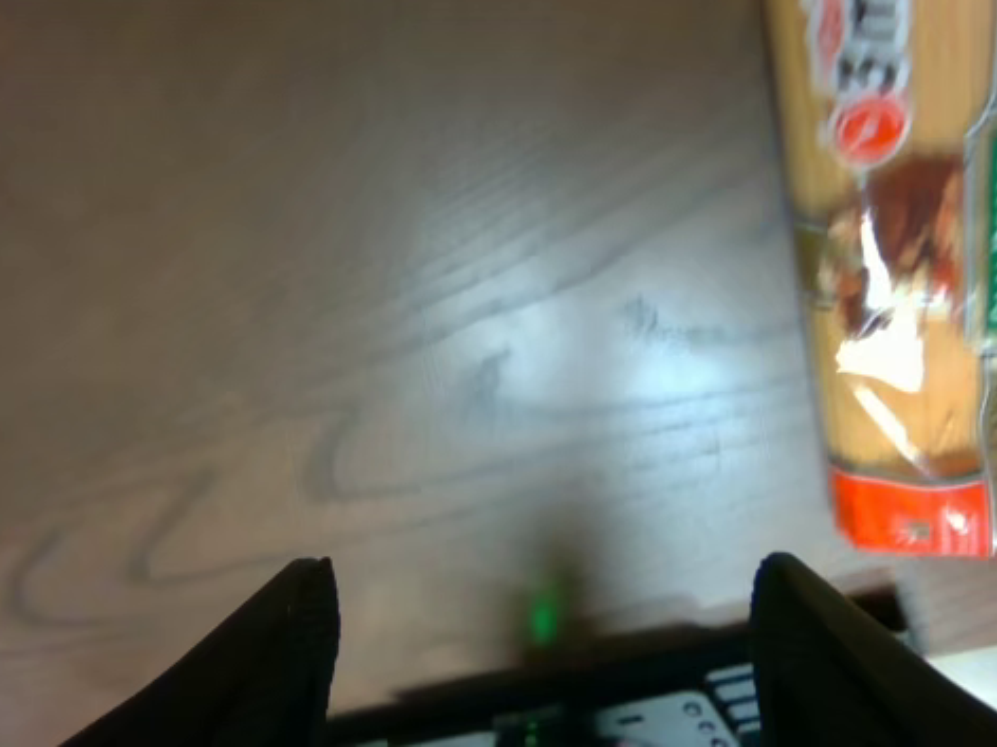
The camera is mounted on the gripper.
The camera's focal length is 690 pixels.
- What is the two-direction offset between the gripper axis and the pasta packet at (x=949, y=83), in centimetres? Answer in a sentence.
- The in-plane displacement from the gripper axis to the pasta packet at (x=949, y=83) amounts to 9.9cm right and 6.4cm up.
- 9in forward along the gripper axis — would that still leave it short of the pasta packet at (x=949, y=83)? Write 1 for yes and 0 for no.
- 0
